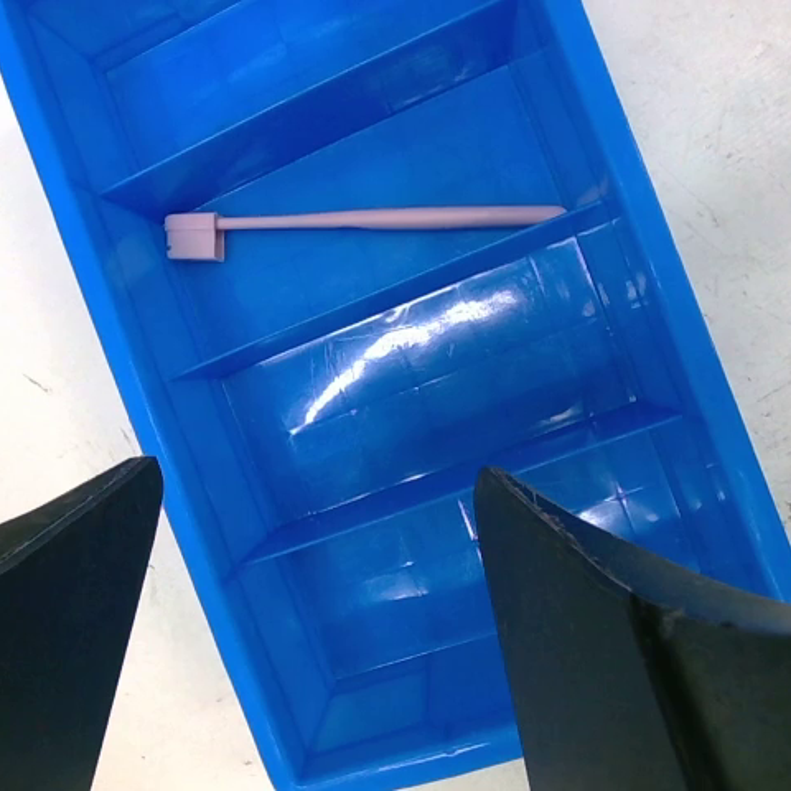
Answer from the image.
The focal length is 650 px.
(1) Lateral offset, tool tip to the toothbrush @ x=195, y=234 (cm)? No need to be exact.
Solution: Close to 6 centimeters left.
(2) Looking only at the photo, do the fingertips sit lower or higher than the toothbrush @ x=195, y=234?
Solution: In the photo, the fingertips appear lower than the toothbrush @ x=195, y=234.
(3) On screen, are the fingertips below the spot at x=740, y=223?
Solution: Yes.
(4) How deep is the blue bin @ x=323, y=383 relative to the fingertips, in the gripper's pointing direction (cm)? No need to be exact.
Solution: Still 12 centimeters.
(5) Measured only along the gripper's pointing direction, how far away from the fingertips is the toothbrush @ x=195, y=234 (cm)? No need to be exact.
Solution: Close to 17 centimeters.
